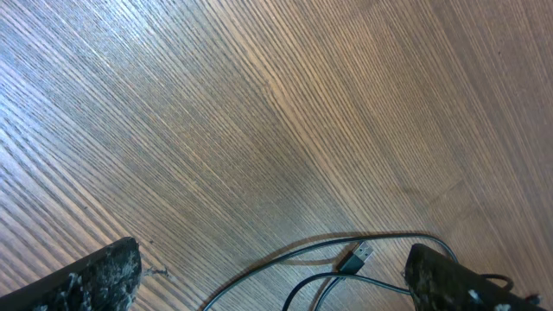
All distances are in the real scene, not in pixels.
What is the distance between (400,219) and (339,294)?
3.17 inches

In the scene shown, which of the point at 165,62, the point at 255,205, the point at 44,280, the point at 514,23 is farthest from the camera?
the point at 514,23

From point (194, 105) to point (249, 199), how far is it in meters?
0.072

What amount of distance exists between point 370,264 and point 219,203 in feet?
0.456

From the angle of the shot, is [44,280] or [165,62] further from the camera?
[165,62]

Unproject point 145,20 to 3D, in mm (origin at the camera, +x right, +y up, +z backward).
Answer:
(-74, 76, -156)

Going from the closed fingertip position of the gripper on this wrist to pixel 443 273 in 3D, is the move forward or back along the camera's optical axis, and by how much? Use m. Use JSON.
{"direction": "back", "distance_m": 0.019}

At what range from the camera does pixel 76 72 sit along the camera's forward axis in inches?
6.03

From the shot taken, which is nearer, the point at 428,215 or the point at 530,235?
the point at 428,215

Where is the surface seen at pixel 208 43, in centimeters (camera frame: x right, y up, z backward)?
(-4.1, 6.7, -16.7)

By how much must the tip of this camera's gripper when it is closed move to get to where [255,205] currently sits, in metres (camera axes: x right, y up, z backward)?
(-0.014, -0.001, -0.102)

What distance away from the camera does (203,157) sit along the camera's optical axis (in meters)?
0.181

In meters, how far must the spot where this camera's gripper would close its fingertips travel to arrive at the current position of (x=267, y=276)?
0.130

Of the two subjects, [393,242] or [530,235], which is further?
[530,235]

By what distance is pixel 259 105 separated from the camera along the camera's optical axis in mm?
183

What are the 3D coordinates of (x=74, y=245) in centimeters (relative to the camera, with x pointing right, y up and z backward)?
(-12.6, -5.6, -17.3)

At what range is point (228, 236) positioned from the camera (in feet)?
0.646

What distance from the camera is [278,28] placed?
0.576 ft

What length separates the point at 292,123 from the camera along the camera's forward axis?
0.627ft

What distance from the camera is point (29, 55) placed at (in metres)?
0.146

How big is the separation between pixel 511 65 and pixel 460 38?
2.26 inches

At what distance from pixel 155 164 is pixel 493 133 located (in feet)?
0.890

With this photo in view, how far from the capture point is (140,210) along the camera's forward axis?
0.584 feet

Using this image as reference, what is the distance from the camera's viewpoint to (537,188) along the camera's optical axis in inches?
10.54

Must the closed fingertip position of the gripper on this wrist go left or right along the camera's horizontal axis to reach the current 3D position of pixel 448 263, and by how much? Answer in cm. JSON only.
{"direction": "right", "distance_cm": 4.8}

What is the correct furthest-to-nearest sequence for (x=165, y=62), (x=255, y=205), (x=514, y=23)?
(x=514, y=23) > (x=255, y=205) > (x=165, y=62)

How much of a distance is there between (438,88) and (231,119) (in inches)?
6.32
